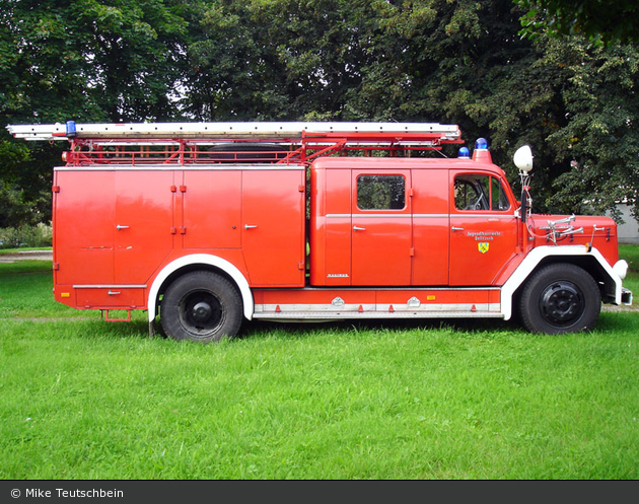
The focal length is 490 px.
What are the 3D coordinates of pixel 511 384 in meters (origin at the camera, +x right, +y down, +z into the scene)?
(1.99, 1.37, 5.06)

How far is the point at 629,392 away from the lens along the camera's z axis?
477 cm

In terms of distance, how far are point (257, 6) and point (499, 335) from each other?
45.9 feet

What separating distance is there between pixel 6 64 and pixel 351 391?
1231cm

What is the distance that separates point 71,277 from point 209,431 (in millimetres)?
3930

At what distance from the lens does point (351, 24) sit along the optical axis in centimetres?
1612

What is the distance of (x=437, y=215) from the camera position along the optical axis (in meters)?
7.06

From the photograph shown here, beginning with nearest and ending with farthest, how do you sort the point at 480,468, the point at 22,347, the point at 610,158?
the point at 480,468 → the point at 22,347 → the point at 610,158

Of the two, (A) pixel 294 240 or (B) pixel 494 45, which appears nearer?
(A) pixel 294 240

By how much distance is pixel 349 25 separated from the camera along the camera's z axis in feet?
53.0

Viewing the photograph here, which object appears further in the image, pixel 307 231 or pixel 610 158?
pixel 610 158

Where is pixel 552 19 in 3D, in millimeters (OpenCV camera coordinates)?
(2365, -2360, 4977)

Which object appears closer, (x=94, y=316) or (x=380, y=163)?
(x=380, y=163)

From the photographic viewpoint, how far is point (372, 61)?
16984 millimetres

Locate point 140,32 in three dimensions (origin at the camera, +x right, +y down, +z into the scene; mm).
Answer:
(-5205, -6370, 14242)

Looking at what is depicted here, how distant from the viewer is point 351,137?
7.21 m

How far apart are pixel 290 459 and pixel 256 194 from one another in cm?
412

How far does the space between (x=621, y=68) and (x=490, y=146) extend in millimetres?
3636

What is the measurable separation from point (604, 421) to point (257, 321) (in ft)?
18.0

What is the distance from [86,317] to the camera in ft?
29.8

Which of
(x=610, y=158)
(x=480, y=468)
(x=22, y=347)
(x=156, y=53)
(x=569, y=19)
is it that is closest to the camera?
(x=480, y=468)

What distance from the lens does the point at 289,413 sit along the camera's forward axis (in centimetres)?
438

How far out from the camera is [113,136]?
7.06 meters
